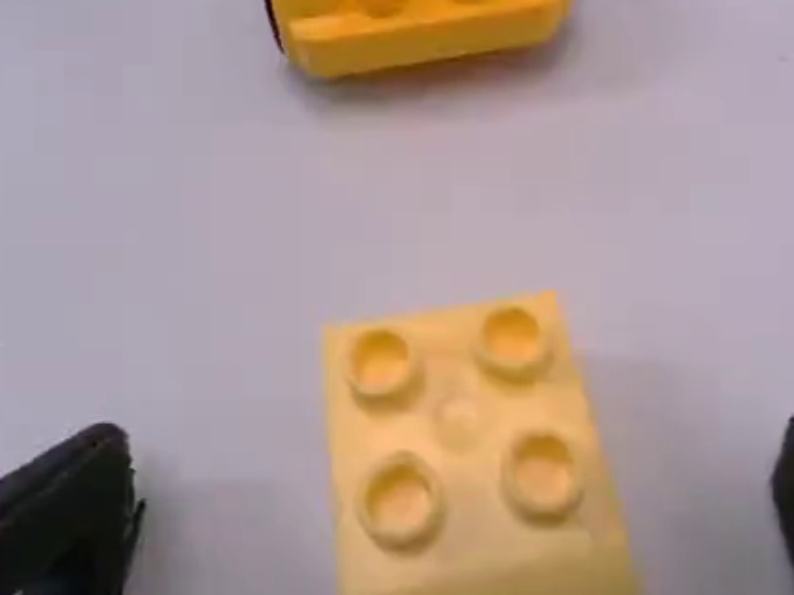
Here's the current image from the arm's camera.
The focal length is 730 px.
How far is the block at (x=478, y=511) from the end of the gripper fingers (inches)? 0.5 inches
